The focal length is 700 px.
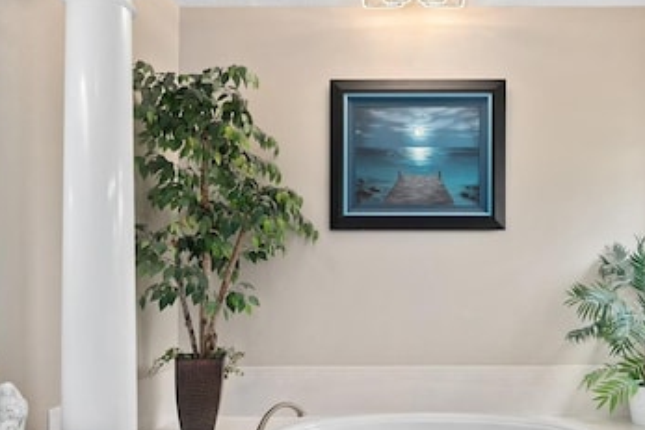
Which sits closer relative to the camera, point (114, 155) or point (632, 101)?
point (114, 155)

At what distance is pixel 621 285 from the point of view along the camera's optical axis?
357 centimetres

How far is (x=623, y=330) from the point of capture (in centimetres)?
325

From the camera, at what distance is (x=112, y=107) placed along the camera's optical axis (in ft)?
8.03

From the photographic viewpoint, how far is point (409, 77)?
13.2 ft

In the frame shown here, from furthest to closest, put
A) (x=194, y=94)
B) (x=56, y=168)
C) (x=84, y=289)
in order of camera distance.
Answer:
1. (x=194, y=94)
2. (x=56, y=168)
3. (x=84, y=289)

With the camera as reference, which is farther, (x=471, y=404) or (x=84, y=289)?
(x=471, y=404)

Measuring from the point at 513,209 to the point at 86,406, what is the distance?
2.50 metres

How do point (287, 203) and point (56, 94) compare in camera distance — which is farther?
point (287, 203)

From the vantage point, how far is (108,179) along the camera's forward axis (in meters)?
2.42

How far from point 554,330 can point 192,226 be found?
2032 mm

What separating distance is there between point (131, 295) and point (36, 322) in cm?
43

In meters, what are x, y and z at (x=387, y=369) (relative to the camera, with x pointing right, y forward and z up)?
(0.37, 3.87, -0.87)

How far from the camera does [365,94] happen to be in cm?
404

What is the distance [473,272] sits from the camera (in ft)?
12.7

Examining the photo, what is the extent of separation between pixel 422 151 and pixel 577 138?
89 cm

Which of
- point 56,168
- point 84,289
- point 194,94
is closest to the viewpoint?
point 84,289

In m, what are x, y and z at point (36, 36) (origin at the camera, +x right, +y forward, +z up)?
(-1.00, 2.75, 0.62)

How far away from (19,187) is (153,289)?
1.02m

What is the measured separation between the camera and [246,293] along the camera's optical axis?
3.98 metres

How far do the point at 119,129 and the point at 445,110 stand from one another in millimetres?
2070

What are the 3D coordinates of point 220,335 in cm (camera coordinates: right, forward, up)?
(-57, 404, -69)

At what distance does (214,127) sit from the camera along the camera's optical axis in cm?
353
